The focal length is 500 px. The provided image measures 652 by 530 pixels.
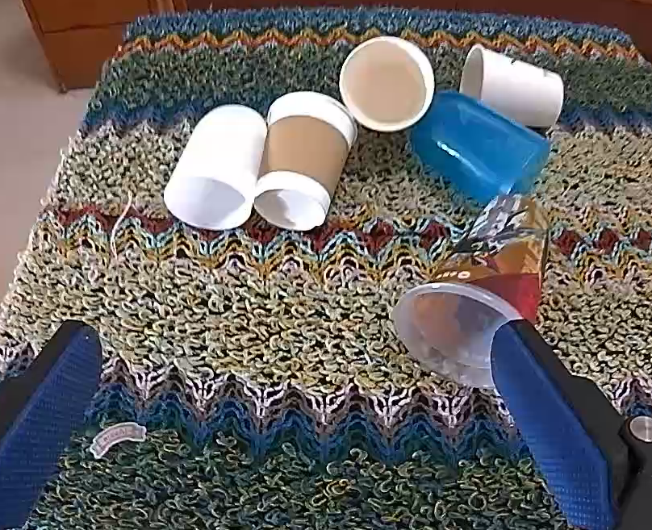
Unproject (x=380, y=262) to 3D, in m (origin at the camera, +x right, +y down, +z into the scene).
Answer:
(0.039, -0.001, 0.357)

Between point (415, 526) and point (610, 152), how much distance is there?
14.45 inches

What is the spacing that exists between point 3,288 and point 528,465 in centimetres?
122.4

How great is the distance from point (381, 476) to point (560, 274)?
0.20m

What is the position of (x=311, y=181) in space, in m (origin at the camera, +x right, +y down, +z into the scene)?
(-0.010, -0.055, 0.326)

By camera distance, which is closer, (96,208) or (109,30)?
(96,208)

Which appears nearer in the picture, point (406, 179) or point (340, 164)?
point (340, 164)

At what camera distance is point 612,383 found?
30.1 centimetres

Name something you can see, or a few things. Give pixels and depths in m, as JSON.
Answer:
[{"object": "white cup", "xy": [215, 169], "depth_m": 0.334}, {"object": "brown sleeved cup", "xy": [303, 164], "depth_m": 0.332}, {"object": "cream cup", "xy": [387, 85], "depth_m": 0.356}, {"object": "printed cup", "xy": [484, 294], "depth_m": 0.253}, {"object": "knitted cloth", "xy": [290, 519], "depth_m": 0.266}]

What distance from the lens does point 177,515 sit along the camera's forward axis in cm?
26.6

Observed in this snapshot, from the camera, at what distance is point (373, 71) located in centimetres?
35.3

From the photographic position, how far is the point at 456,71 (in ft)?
1.53

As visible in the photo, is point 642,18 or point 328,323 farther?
point 642,18

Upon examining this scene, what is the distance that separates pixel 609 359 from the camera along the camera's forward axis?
31.0 centimetres

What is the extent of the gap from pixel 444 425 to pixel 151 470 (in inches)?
7.16

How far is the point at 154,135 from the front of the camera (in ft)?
1.39

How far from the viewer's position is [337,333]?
1.080ft

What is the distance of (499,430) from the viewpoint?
293 millimetres
